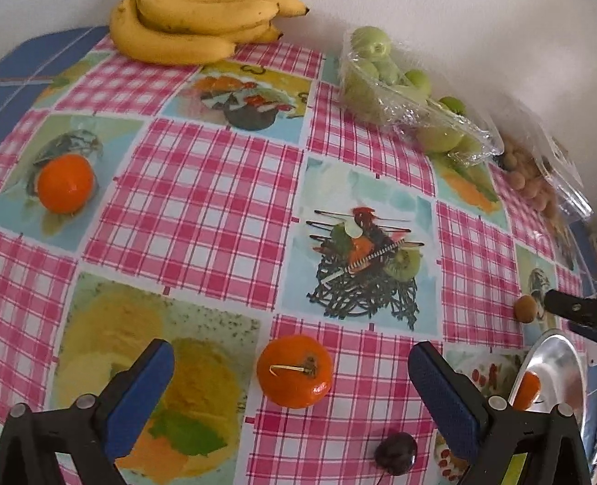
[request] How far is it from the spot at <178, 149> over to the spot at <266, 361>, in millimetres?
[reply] around 156 millimetres
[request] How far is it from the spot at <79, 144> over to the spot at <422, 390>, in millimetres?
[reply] around 269 millimetres
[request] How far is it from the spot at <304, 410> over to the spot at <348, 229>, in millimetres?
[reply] around 121 millimetres
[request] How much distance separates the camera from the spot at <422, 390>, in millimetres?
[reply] around 87 millimetres
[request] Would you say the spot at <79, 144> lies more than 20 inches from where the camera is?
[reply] no
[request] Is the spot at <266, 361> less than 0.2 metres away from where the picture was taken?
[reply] yes
